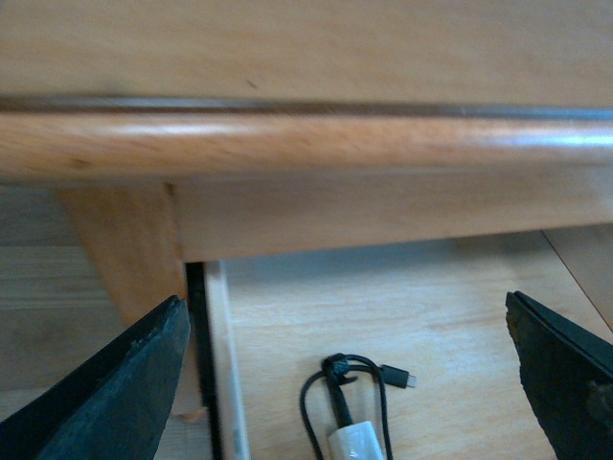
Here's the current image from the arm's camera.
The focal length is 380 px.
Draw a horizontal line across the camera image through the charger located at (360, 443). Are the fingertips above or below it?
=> The fingertips appear above the charger located at (360, 443) in the camera image.
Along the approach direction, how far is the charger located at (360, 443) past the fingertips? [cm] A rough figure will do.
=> Around 6cm forward.
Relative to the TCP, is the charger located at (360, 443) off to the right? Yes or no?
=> yes
